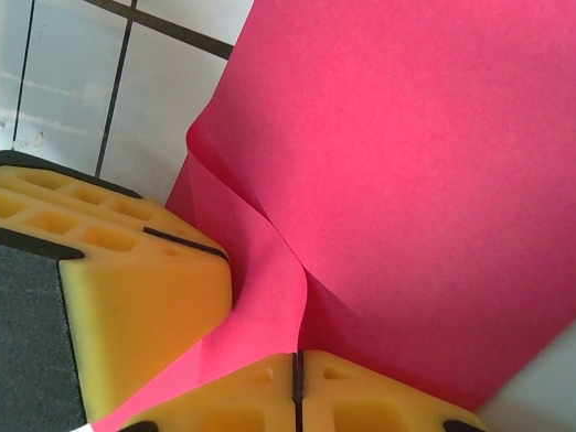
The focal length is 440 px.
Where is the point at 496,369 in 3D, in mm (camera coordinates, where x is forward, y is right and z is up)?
(71, 34, -25)

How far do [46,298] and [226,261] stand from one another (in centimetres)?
4.1

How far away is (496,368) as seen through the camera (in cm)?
7.1

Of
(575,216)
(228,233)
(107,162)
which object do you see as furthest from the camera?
(107,162)

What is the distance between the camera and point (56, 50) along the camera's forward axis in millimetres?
192

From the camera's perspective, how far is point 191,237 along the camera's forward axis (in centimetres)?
11.2

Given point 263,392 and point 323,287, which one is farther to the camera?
point 323,287

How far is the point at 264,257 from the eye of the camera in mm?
106

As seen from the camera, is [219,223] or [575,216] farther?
[219,223]

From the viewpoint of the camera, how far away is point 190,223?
0.415ft

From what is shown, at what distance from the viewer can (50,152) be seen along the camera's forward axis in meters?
0.20

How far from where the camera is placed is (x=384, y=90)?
0.08m

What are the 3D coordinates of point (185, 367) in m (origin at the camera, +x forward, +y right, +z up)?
(0.128, -0.030, -0.045)

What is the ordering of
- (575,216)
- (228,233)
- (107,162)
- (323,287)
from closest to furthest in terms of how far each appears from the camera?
(575,216) < (323,287) < (228,233) < (107,162)

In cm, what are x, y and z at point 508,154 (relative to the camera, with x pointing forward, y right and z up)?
(6.9, 3.5, 1.0)

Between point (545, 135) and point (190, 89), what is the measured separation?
94mm

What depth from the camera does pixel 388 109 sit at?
83 millimetres

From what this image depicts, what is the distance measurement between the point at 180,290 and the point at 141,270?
1.2 cm

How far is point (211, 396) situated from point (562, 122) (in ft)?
0.23

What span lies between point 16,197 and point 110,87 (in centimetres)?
7.7

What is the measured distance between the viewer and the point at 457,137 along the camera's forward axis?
0.244 ft

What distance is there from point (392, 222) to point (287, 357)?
1.32 inches

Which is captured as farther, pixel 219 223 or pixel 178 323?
pixel 219 223
